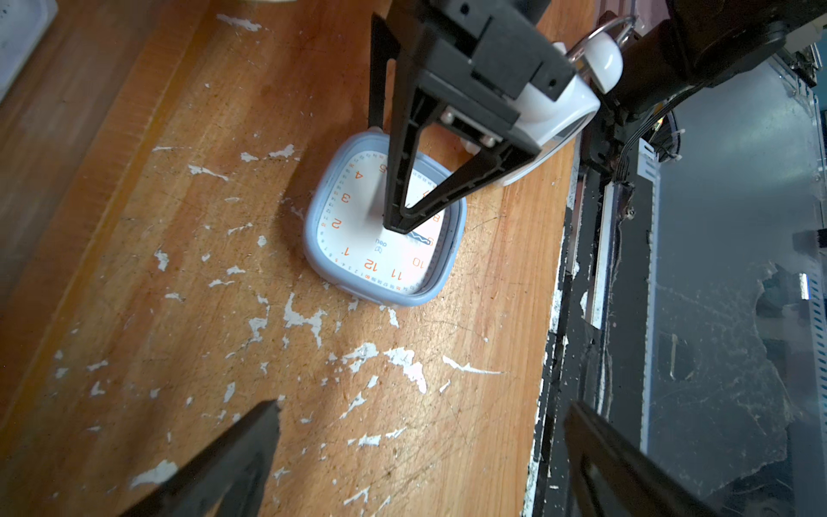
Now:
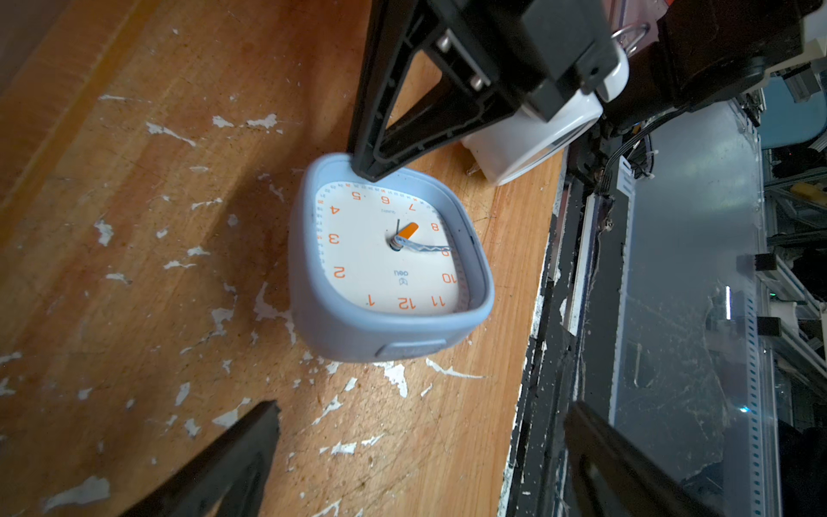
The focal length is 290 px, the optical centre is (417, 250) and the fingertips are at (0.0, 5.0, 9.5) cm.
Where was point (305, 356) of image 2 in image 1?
[330, 357]
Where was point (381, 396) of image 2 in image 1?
[401, 392]
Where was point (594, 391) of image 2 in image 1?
[623, 384]
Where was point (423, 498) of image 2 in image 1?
[447, 488]
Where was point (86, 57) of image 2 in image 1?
[140, 120]
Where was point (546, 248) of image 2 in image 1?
[561, 242]
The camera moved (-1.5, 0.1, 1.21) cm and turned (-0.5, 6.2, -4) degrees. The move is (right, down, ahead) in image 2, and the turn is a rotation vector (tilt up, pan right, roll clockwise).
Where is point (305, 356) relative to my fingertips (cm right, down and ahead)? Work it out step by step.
Match in image 1: (330, 357)
Lens distortion: small
With the camera's turn undone = (330, 357) rotated by (0.5, -6.2, 4) degrees = (287, 351)
Disparity in x = 287 − 305 = -18 px
Pixels from centre = 287 − 417 = -130 px
Depth = (focal length × move right − pixels from centre × move ahead) / disparity = (290 × (-1.5) − (-130) × 1.21) / (-18) = (-435 − (-157.3)) / (-18) = -277.7 / (-18) = 15.4 cm
Right of the camera ≈ -6.0 cm
Down from the camera ≈ 5.3 cm
Offset = (right, down, depth) − fingertips = (-6.0, 5.3, 15.4) − (0.0, 5.0, 9.5) = (-6.0, 0.3, 5.9) cm
Between the fingers? no
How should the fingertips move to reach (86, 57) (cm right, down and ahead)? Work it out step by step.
Match in image 1: (140, 120)
Lens distortion: small, but non-square pixels can throw off triangulation
Depth ≈ 11.7 cm
Right of the camera ≈ -13.4 cm
Down from the camera ≈ -7.3 cm
Offset = (right, down, depth) − fingertips = (-13.4, -7.3, 11.7) − (0.0, 5.0, 9.5) = (-13.4, -12.3, 2.2) cm
Between the fingers? no
